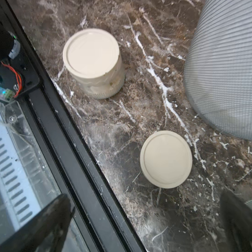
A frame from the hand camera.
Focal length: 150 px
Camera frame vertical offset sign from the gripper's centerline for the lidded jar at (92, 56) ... Up.
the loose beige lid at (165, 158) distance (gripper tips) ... 0.143 m.
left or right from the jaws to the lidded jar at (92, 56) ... Left.
